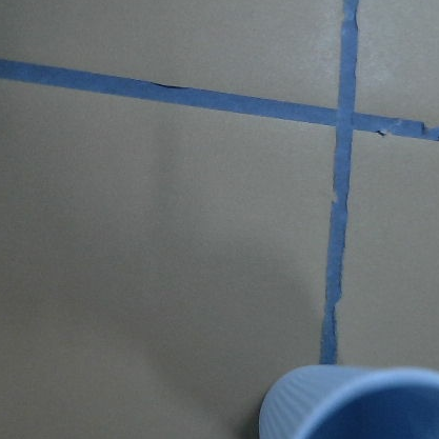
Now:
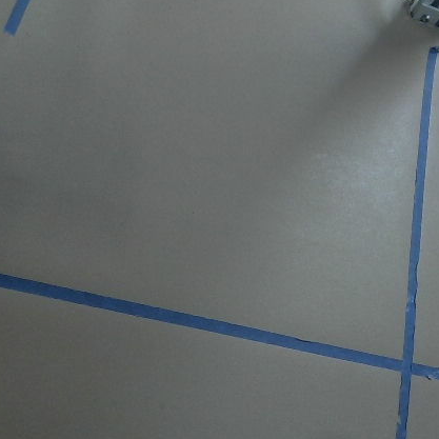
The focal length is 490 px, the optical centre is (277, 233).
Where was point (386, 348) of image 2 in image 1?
[310, 94]
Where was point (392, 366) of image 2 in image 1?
[320, 119]
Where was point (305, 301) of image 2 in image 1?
[168, 26]
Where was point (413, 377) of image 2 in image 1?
[355, 132]
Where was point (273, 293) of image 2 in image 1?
[110, 15]
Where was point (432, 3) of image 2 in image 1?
out of view
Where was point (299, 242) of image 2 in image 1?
out of view
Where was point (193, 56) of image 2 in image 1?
out of view
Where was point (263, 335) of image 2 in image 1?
[98, 80]
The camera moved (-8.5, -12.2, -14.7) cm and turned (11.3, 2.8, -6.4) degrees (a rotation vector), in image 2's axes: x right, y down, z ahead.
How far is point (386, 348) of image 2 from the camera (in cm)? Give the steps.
In image 1: (310, 94)
Lens distortion: small
Corrected for the turn = (310, 94) rotated by (-11.3, -2.8, 6.4) degrees = (295, 197)
Shift in y = 197 - 348 = -151 px
Pixels from centre = 197 - 233 = -36 px
Depth = (focal length × move down - pixels from centre × move ahead) / shift = (490 × (-12.2) - (-36) × (-14.7)) / (-151) = (-5978 - 529.2) / (-151) = -6507.2 / (-151) = 43.1 cm
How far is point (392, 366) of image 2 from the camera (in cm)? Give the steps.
In image 1: (320, 119)
Lens distortion: small
Corrected for the turn = (320, 119) rotated by (-11.3, -2.8, 6.4) degrees = (302, 222)
Shift in y = 222 - 366 = -144 px
Pixels from centre = 222 - 233 = -11 px
Depth = (focal length × move down - pixels from centre × move ahead) / shift = (490 × (-12.2) - (-11) × (-14.7)) / (-144) = (-5978 - 161.7) / (-144) = -6139.7 / (-144) = 42.6 cm
